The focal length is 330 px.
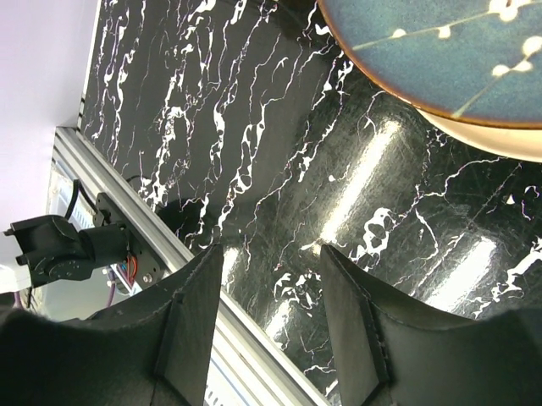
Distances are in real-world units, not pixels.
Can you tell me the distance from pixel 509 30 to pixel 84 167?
0.647 meters

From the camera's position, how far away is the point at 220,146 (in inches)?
15.26

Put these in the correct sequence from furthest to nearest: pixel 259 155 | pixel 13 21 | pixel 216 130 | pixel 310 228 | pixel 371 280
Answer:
1. pixel 13 21
2. pixel 216 130
3. pixel 259 155
4. pixel 310 228
5. pixel 371 280

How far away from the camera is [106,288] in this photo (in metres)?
0.598

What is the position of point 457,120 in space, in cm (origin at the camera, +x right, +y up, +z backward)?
(7.8, 3.6, -13.9)

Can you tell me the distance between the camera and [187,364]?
89 millimetres

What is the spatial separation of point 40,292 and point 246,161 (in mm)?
773

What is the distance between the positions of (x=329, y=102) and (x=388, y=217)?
0.115 m

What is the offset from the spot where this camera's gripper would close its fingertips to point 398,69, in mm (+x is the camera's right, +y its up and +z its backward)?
(60, 83, -4)

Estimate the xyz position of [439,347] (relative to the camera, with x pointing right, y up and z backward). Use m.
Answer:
(0.024, -0.020, -0.047)

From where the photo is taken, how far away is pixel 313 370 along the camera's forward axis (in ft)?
1.131

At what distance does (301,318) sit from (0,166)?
65.4 centimetres

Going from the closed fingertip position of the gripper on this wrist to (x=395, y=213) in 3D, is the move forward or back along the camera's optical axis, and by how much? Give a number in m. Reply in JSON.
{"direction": "forward", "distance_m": 0.125}

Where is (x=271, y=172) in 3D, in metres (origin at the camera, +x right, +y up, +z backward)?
(-0.003, 0.035, -0.347)

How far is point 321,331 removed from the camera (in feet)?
1.094

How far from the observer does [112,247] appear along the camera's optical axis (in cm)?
49.5

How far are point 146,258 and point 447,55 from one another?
0.462m

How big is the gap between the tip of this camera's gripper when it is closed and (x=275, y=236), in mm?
205

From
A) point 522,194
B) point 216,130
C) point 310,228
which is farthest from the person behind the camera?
point 216,130

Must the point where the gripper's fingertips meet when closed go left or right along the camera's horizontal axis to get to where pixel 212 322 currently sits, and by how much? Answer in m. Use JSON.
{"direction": "left", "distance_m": 0.021}

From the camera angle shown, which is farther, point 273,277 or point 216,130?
point 216,130

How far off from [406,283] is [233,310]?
218 mm

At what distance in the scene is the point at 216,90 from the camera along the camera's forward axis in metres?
0.381

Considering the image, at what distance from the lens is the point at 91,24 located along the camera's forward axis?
53.2 centimetres

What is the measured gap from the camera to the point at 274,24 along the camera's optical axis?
323 millimetres

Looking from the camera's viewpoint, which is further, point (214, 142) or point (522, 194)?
point (214, 142)

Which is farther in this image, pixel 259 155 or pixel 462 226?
pixel 259 155
